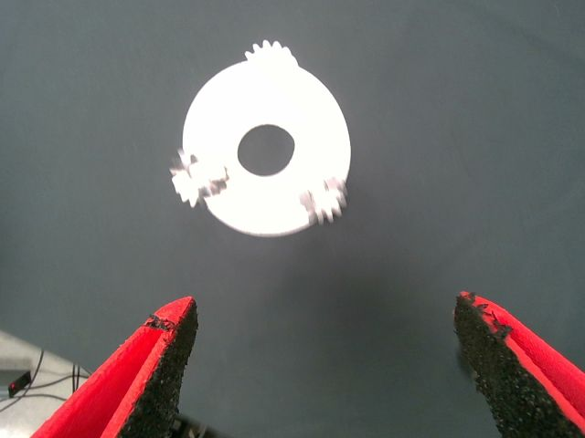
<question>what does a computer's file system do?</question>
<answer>it organizes how files are stored, named and found on a drive.</answer>
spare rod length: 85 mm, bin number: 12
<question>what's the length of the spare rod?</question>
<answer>85 mm</answer>
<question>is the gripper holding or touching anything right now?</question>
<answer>no, its fingers are open and there's nothing between them.</answer>
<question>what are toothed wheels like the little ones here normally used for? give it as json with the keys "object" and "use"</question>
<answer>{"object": "gear", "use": "passing rotation from one part to another"}</answer>
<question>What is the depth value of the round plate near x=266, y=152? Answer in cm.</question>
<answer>About 30.6 cm.</answer>
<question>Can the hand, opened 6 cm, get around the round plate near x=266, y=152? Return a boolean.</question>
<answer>False</answer>
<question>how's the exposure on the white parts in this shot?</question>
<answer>overexposed, washed out</answer>
